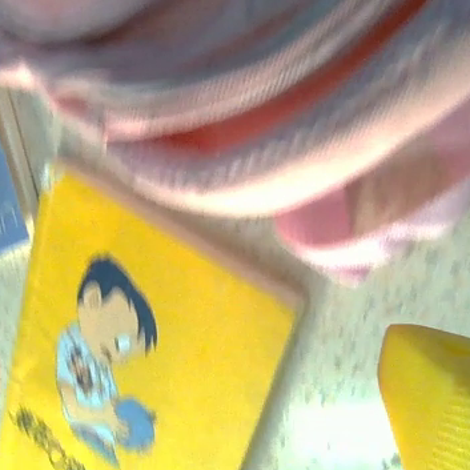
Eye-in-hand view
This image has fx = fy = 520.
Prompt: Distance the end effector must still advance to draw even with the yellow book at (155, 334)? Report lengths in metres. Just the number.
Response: 0.099

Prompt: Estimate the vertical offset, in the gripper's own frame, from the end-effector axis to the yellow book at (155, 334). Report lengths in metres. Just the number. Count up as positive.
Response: -0.094

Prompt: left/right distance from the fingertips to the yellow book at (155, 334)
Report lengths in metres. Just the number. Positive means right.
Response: -0.012

